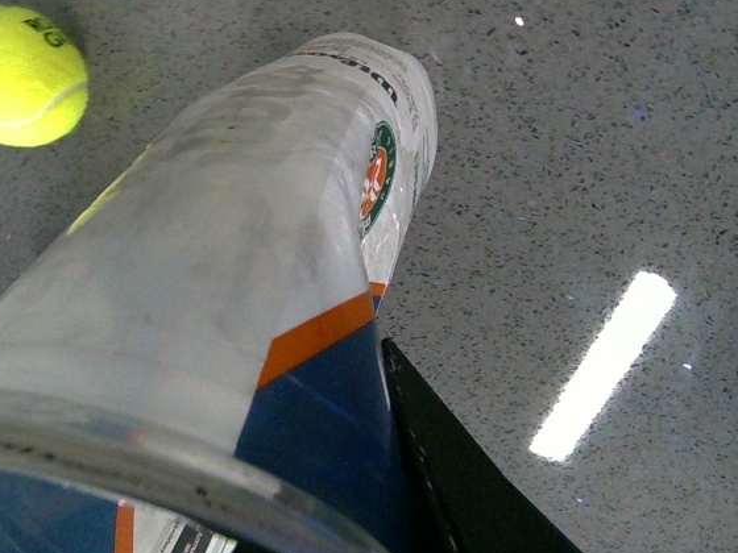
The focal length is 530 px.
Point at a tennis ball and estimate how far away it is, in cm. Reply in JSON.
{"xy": [9, 74], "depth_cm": 24.4}
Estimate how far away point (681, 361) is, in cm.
27.3
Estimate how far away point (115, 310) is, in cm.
6.6
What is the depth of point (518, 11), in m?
0.23
